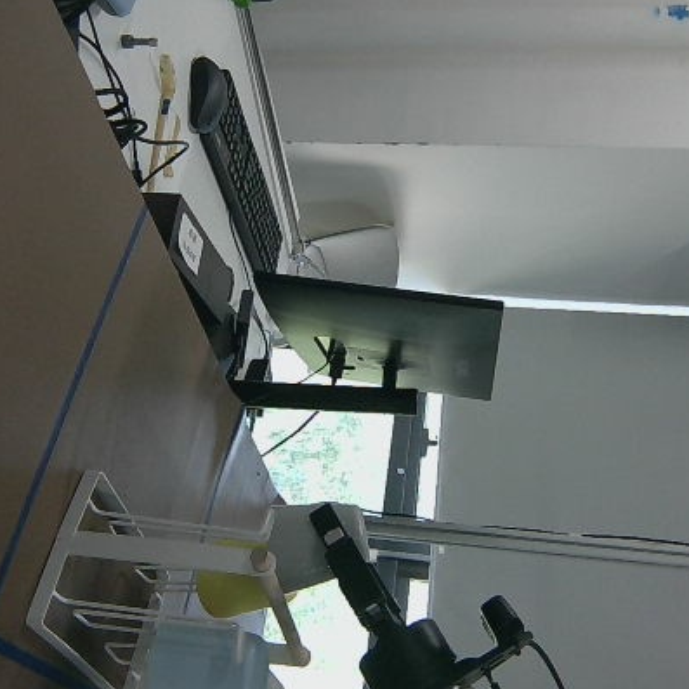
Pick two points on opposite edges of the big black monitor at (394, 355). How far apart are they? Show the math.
Real span ≈ 31.1 cm
Edge pixels: (289, 342), (494, 368)
Span in pixels = √((494 - 289)² + (368 - 342)²) = 207 px
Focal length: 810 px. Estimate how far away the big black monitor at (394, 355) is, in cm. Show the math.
Depth = focal length · real span / span in pixels = 810 · 31.1 / 207 = 121.7 cm
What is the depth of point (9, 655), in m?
0.584
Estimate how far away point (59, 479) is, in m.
0.644
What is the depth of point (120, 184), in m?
0.723
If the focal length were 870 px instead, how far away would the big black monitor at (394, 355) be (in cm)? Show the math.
Depth = focal length · real span / span in pixels = 870 · 31.1 / 207 = 130.7 cm
